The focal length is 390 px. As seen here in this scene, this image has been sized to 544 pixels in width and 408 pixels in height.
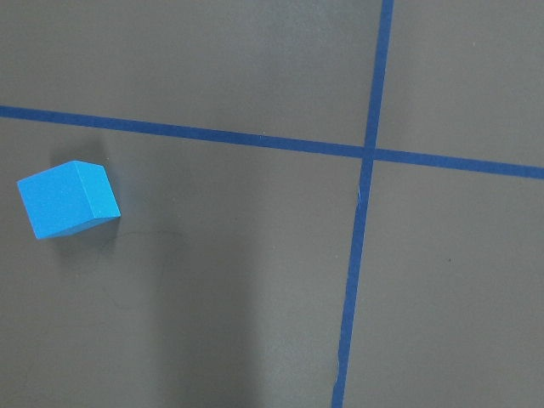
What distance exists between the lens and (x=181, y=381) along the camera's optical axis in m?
0.356

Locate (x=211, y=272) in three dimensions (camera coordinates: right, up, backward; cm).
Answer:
(-5.5, -6.3, -35.4)

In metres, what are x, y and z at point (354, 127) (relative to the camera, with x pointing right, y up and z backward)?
(0.073, 0.067, -0.348)

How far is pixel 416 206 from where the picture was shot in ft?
1.139

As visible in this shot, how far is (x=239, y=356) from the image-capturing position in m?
0.354

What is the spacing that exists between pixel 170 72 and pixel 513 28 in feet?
1.001

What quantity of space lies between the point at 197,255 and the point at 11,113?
8.42 inches

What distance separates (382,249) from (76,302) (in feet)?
0.923

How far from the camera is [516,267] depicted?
0.346 meters

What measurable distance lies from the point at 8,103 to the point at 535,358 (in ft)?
1.732

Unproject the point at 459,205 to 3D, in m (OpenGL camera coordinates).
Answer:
(0.165, -0.002, -0.346)

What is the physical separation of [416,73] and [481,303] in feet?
0.695

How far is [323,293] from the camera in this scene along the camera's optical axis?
1.152ft

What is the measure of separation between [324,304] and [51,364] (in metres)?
0.256

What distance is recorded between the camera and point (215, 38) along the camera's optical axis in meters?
0.350

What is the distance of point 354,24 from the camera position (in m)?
0.346

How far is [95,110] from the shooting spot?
0.354 meters

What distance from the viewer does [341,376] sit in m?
0.352
